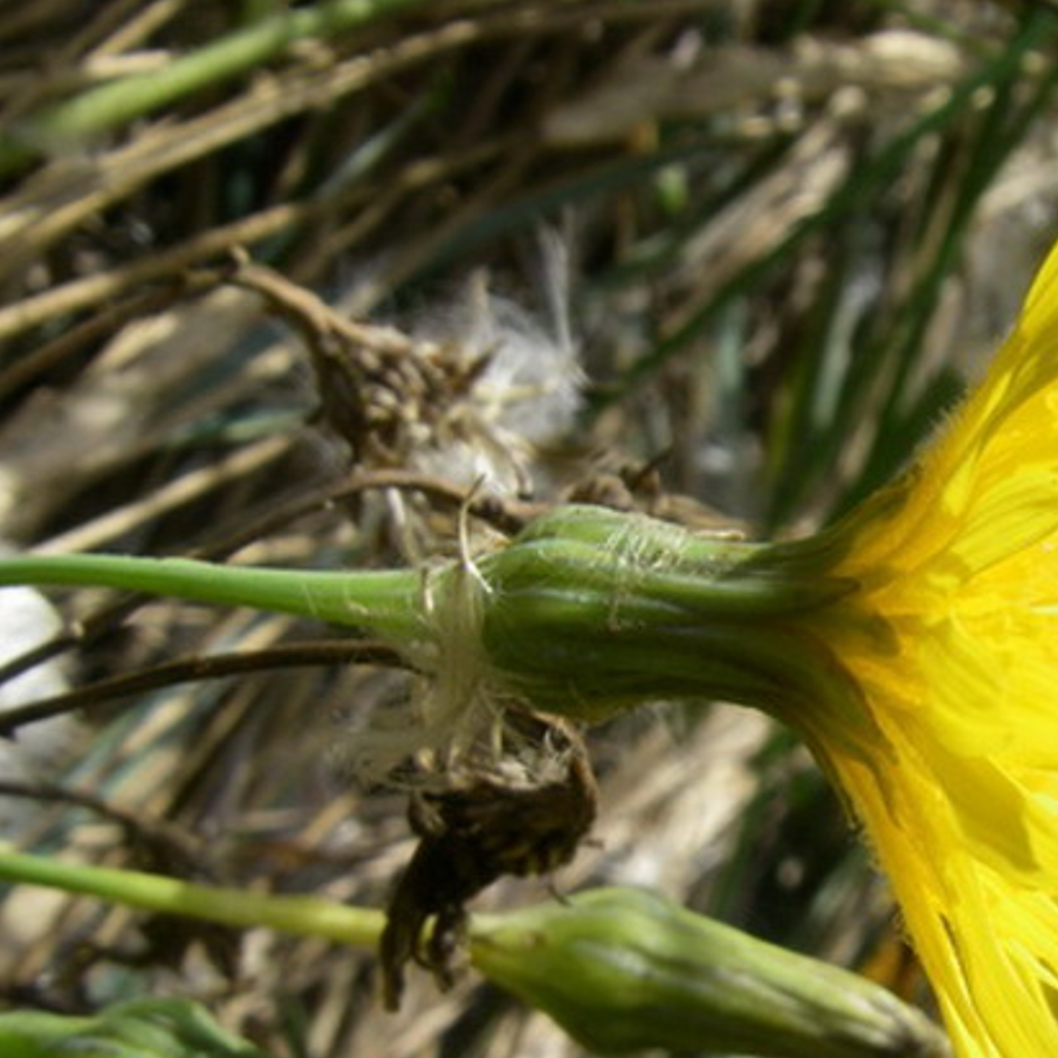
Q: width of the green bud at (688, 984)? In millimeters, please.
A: Something like 5mm.
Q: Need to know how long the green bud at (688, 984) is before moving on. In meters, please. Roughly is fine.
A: About 0.02m, I think.
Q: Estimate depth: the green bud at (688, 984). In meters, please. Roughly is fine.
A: It's roughly 0.11m from the lens.
